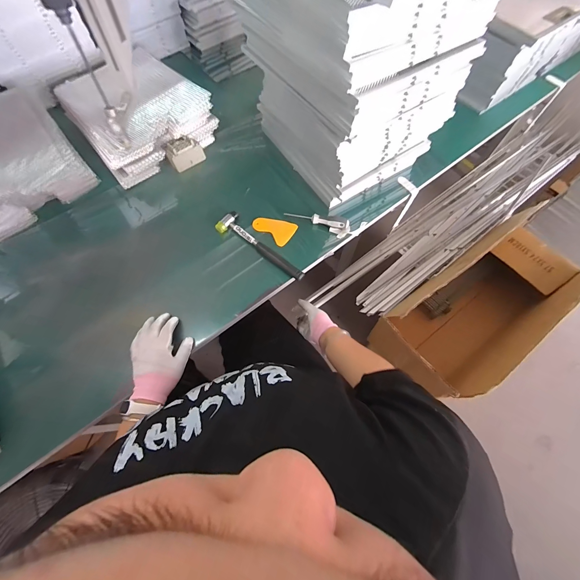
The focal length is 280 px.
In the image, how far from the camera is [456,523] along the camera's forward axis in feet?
0.60

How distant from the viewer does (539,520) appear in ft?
3.71

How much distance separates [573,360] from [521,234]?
912mm

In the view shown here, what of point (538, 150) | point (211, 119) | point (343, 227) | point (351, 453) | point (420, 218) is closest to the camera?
point (351, 453)

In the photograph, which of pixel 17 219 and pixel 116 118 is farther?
pixel 17 219

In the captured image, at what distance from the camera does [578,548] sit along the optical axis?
3.306ft

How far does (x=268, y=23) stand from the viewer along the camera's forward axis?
489 mm

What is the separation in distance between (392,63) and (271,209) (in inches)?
28.01

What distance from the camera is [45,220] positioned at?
0.70m

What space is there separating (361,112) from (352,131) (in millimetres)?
30

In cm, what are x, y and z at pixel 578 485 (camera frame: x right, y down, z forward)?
(109.9, 74.6, 106.3)

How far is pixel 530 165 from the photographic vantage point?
100.9cm

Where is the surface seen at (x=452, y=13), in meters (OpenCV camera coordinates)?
(0.230, -0.393, 0.397)

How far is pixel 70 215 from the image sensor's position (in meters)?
0.74

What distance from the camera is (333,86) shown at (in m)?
0.43

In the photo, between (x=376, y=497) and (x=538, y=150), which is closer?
(x=376, y=497)

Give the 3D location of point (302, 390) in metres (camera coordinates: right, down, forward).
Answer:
(0.013, 0.110, 0.305)

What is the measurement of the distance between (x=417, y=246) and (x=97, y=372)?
1.17 m

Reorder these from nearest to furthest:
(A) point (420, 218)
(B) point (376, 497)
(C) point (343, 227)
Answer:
(B) point (376, 497)
(C) point (343, 227)
(A) point (420, 218)

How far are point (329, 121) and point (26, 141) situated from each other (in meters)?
0.64

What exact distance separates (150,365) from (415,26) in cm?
67.4

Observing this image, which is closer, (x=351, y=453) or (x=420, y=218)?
(x=351, y=453)

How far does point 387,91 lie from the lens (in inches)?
17.27
